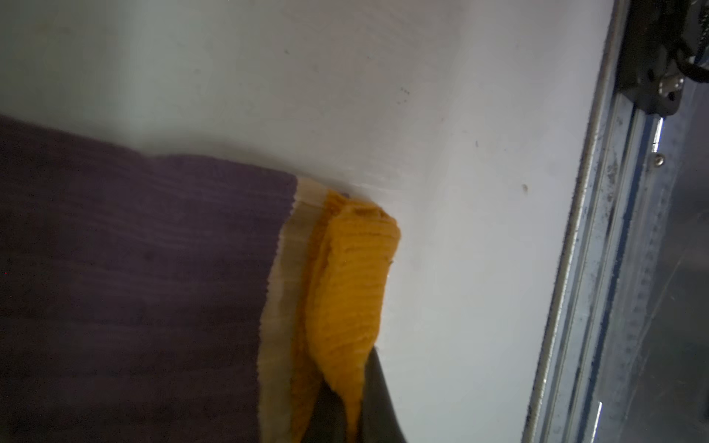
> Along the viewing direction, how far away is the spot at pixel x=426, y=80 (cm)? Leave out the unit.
10.3
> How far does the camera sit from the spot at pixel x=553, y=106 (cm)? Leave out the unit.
14.0
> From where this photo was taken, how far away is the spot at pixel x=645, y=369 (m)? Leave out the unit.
0.227
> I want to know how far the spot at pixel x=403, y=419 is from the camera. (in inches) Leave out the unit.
4.7
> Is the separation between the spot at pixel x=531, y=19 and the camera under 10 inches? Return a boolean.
True
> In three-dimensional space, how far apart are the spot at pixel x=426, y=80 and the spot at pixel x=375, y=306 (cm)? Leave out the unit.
8.7
